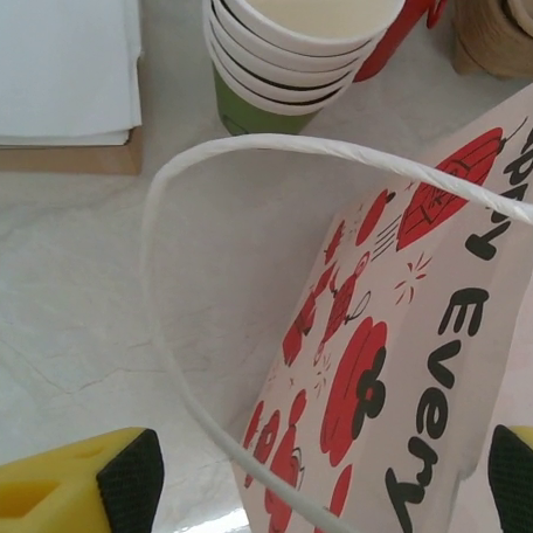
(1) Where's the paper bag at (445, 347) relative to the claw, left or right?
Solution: Right.
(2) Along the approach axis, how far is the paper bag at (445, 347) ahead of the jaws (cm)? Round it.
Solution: Roughly 3 cm.
